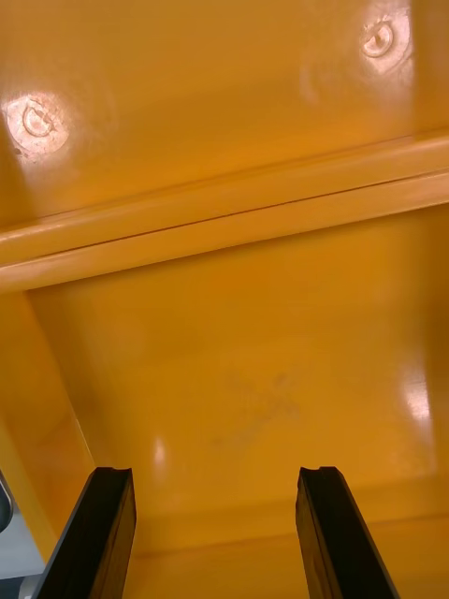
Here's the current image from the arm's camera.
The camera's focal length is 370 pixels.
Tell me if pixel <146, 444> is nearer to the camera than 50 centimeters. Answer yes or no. yes
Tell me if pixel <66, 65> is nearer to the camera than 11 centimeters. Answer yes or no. no
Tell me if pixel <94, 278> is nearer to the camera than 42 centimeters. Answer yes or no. yes
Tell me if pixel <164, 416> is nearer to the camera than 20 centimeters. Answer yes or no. no
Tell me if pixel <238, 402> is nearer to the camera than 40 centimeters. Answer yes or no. yes
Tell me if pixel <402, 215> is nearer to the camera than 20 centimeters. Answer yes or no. no
